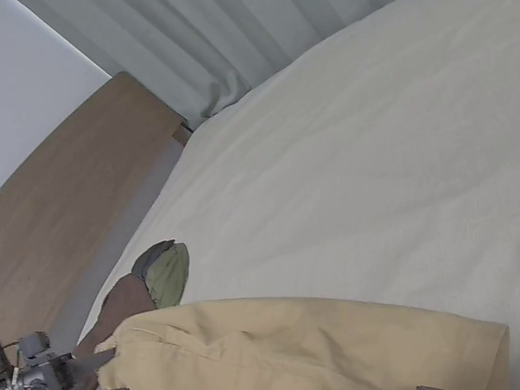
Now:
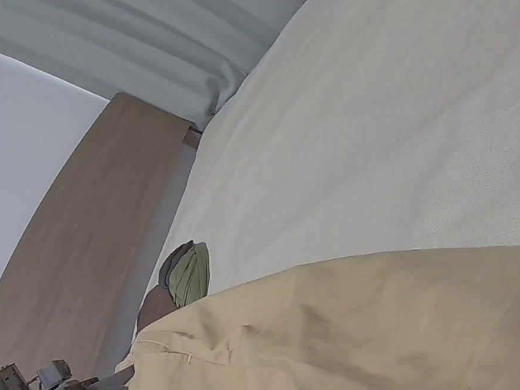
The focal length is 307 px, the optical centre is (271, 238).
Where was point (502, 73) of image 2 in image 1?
[476, 189]
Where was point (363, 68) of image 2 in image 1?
[369, 136]
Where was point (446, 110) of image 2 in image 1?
[428, 203]
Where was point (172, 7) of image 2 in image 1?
[197, 7]
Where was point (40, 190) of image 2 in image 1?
[23, 150]
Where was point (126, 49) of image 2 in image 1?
[142, 33]
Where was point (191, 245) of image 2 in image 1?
[172, 244]
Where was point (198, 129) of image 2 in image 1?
[189, 127]
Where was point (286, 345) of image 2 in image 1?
[285, 355]
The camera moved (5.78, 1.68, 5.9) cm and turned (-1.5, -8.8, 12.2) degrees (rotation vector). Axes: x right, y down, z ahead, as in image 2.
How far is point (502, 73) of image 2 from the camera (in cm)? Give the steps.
Match in image 1: (476, 189)
Lens distortion: too large to triangulate
Depth ~ 16.5 cm
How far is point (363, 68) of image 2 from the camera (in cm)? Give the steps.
Match in image 1: (369, 136)
Lens distortion: too large to triangulate
Depth ~ 34.9 cm
